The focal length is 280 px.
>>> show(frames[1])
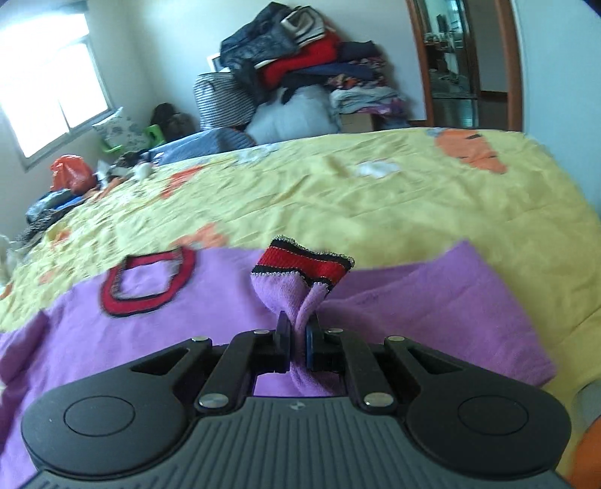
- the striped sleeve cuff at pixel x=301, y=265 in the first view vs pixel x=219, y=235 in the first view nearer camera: striped sleeve cuff at pixel x=301, y=265 in the first view
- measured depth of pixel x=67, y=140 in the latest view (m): 1.705
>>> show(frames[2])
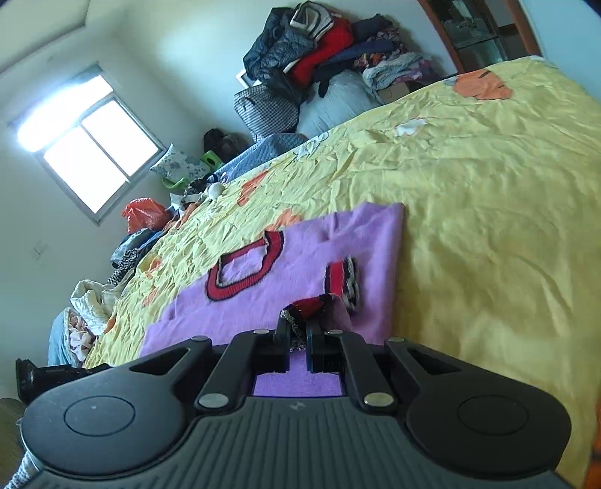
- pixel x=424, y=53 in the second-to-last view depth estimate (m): 1.543
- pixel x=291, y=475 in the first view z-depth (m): 0.036
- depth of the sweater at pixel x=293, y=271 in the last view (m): 0.318
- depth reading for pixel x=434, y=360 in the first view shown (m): 0.072
